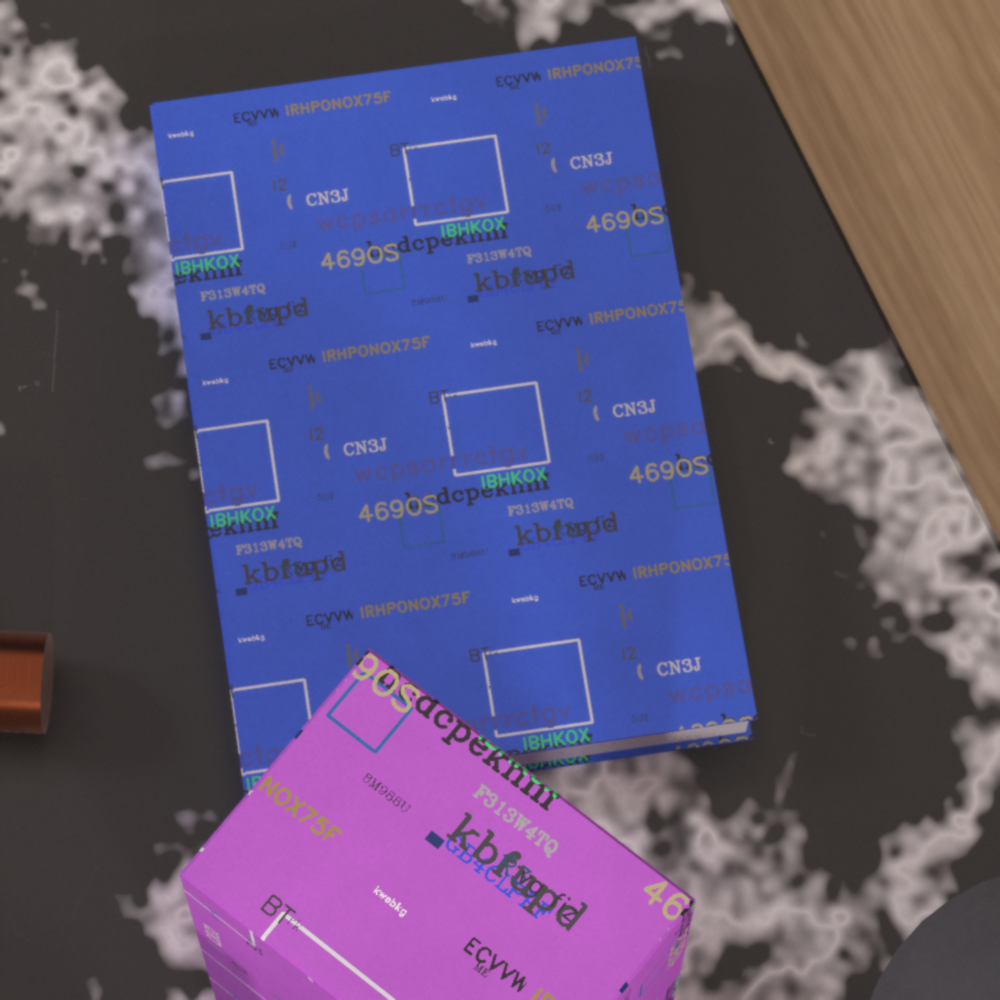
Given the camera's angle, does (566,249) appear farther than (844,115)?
No

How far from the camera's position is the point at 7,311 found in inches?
45.11

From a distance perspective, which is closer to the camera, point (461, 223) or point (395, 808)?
point (395, 808)

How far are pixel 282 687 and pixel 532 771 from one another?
7.1 cm

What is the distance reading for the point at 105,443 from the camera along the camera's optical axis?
1.13 meters

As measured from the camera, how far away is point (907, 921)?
109.3 centimetres

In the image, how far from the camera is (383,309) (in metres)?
1.12

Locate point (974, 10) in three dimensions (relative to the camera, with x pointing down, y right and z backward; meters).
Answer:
(-0.221, 0.214, -1.890)

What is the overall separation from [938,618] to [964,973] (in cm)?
30.2

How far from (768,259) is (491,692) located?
152 millimetres

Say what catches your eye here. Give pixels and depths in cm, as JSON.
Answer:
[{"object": "book", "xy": [453, 405], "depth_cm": 111.6}]

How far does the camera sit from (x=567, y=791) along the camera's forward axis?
1.10 metres

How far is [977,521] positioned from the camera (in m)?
1.13

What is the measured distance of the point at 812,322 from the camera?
1.15m

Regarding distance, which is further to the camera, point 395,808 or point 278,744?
point 278,744

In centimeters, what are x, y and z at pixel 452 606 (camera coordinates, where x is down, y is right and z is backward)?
(2.8, -1.2, -109.8)

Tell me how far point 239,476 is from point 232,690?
0.06m

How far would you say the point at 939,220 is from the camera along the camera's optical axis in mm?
1858
